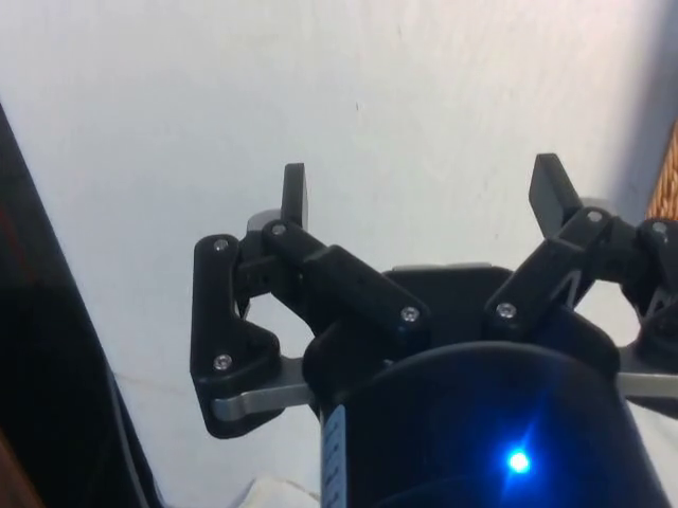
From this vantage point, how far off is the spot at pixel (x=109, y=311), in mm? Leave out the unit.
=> 687
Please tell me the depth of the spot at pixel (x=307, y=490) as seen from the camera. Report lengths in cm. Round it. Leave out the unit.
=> 87
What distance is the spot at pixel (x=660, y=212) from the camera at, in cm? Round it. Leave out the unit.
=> 49
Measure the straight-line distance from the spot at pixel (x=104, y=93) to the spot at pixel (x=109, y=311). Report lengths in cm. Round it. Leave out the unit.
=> 25
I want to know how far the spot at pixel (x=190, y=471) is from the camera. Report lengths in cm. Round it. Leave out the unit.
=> 86
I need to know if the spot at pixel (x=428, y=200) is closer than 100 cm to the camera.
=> Yep
